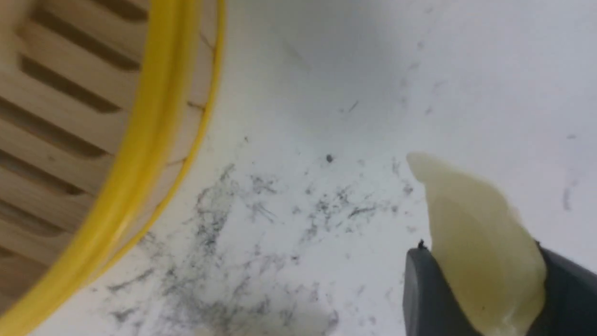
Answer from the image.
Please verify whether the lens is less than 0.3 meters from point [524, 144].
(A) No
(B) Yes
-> B
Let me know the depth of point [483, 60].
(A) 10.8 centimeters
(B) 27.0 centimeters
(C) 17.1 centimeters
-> C
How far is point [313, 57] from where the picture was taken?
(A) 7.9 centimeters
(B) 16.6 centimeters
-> B
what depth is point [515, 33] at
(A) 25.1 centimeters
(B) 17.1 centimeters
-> B
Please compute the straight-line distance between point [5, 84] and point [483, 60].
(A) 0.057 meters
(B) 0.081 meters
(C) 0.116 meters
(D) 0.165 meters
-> D
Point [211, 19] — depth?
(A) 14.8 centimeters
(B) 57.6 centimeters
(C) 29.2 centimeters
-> A
